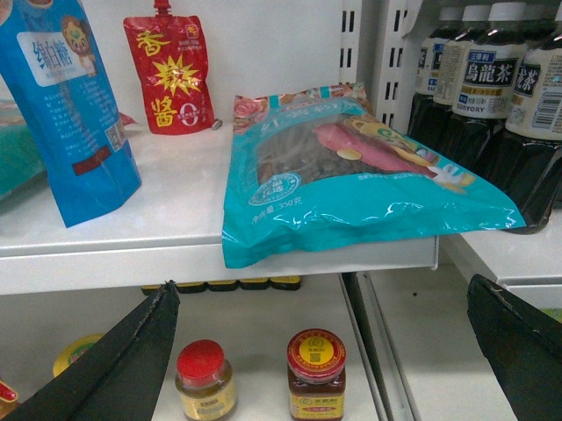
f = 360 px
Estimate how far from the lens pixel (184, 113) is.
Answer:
roughly 50.1cm
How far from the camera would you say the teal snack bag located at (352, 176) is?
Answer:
roughly 26.1cm
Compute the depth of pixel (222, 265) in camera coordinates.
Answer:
roughly 26.7cm
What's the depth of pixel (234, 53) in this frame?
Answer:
roughly 51.8cm
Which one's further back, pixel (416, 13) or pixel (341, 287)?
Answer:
pixel (341, 287)
